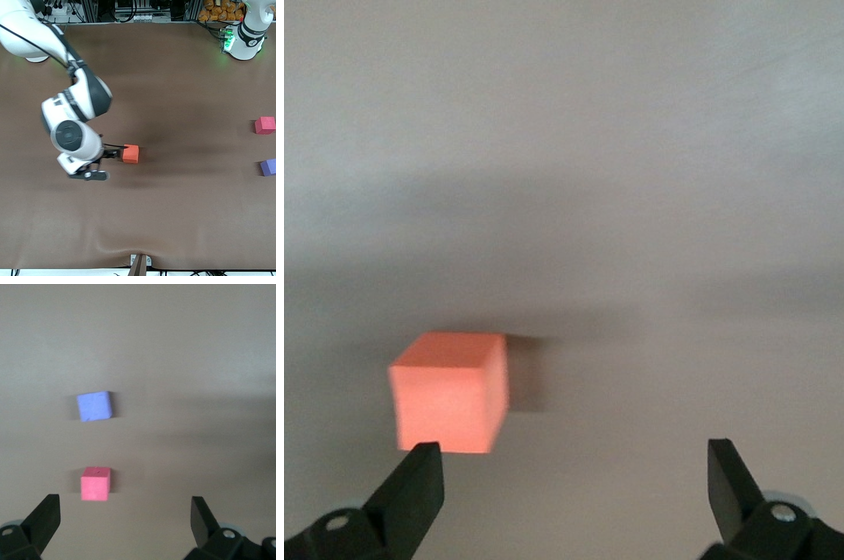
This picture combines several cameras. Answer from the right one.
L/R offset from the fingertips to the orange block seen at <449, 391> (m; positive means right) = -0.083
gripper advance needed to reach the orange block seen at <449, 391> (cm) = 10.9
